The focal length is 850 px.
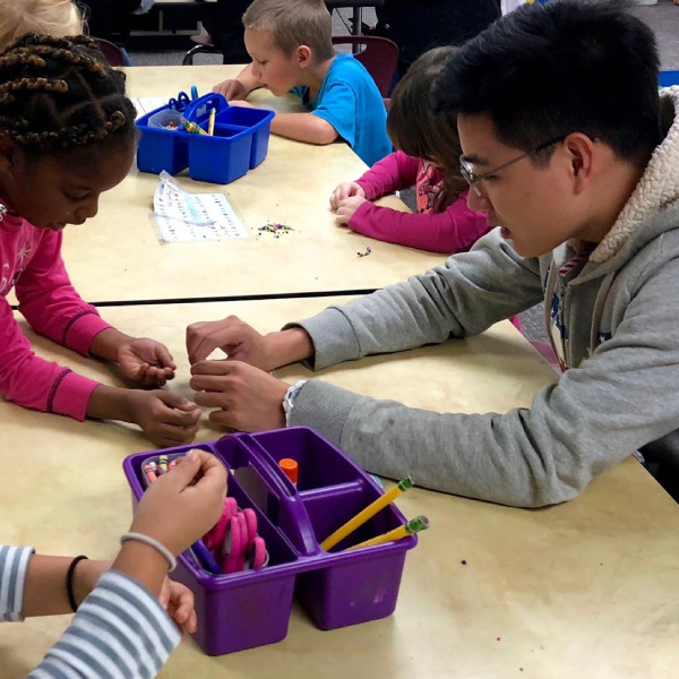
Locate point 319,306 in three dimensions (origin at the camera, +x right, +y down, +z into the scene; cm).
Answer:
(-3, -5, 138)

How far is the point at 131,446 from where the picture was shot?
3.32 feet

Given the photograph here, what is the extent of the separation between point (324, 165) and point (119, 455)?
118 cm

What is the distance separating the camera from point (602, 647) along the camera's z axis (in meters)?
0.77

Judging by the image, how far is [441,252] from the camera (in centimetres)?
161

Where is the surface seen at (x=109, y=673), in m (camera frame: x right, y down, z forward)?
(-0.17, 0.24, 0.62)

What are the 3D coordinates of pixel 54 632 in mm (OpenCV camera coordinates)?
(-245, 252, 737)

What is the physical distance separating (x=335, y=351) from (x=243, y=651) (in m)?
0.53

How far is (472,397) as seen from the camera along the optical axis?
114 centimetres

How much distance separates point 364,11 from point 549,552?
5517 millimetres

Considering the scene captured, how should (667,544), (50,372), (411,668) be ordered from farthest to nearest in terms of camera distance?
(50,372)
(667,544)
(411,668)

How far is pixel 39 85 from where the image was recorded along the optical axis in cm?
103

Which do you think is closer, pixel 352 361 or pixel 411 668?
pixel 411 668

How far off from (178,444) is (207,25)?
12.2 ft

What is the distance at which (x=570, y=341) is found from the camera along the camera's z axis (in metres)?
1.19

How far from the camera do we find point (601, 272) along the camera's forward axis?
1058mm

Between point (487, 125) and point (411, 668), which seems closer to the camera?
point (411, 668)

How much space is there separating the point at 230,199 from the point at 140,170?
25 centimetres

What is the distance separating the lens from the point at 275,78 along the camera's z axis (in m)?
2.32

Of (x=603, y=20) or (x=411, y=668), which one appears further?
(x=603, y=20)

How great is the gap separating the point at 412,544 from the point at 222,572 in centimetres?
17

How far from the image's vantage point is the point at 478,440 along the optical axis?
3.15ft

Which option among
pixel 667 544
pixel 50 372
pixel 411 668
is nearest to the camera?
pixel 411 668
